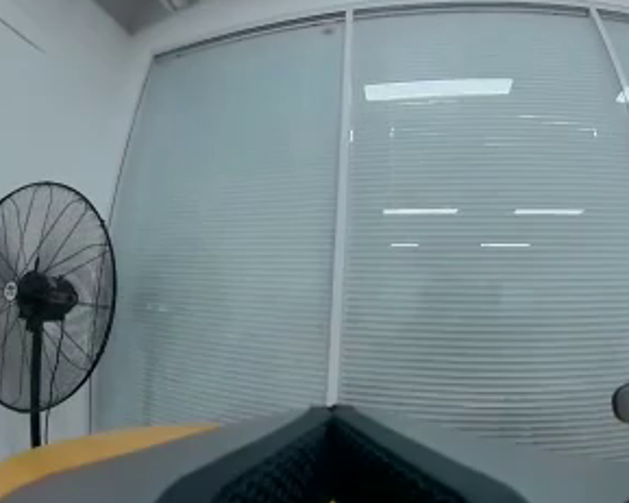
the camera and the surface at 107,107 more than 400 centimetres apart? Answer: no
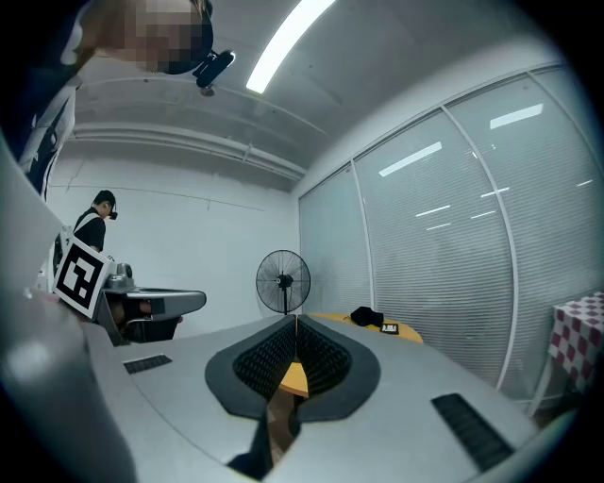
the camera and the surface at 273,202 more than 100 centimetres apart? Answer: yes
